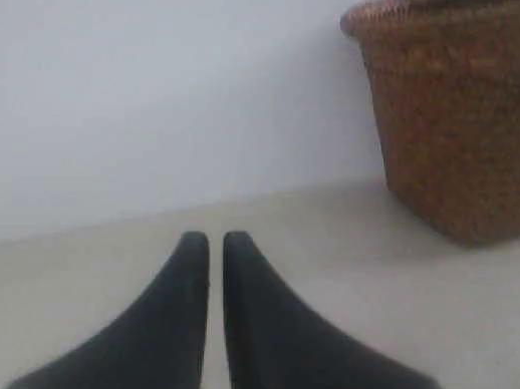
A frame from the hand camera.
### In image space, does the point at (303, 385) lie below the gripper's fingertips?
Yes.

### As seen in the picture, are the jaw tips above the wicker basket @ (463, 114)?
No.

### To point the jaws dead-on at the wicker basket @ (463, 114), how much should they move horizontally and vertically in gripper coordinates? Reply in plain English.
The sideways and vertical offset from the gripper's axis to the wicker basket @ (463, 114) is 8.8in right and 2.3in down.

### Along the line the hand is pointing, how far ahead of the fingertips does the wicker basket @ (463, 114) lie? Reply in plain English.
The wicker basket @ (463, 114) lies ahead of the gripper tips, along the gripper axis, by 13.5in.

